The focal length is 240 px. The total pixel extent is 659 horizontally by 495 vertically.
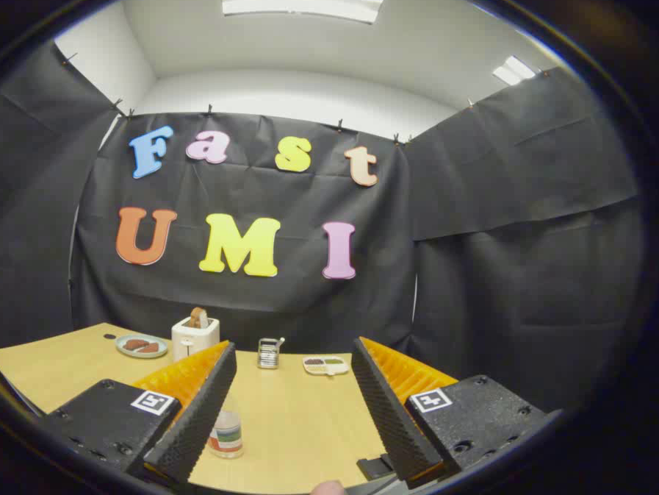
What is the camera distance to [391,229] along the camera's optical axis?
1230 millimetres

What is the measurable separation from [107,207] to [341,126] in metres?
1.523

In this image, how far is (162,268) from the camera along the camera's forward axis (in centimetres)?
88.6

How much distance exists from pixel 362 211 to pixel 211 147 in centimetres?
91.8

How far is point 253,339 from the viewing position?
916 millimetres

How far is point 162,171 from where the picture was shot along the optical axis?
100.6 cm

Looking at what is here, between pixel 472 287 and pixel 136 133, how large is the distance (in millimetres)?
2093

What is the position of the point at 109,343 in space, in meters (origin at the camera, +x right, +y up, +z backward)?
(-0.786, -0.413, -0.527)

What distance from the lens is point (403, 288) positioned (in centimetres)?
115.1

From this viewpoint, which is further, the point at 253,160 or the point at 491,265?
the point at 253,160

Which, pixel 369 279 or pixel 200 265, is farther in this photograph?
pixel 369 279

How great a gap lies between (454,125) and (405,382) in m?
1.450

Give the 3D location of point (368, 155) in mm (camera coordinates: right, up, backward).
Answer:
(248, 622, -1331)

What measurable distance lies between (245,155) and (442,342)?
1.442 m

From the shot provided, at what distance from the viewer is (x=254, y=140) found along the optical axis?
1.182 metres

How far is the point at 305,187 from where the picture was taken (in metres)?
1.185

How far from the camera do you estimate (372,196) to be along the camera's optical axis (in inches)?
48.72

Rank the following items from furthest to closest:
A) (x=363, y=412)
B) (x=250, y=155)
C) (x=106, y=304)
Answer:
(x=250, y=155), (x=106, y=304), (x=363, y=412)

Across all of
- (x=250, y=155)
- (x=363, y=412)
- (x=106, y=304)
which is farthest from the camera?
(x=250, y=155)

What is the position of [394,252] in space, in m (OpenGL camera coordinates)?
(0.333, -0.029, -1.190)

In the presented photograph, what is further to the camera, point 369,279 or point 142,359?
point 369,279

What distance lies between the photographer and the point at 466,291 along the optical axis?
2.938 feet

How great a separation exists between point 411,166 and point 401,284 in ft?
2.638
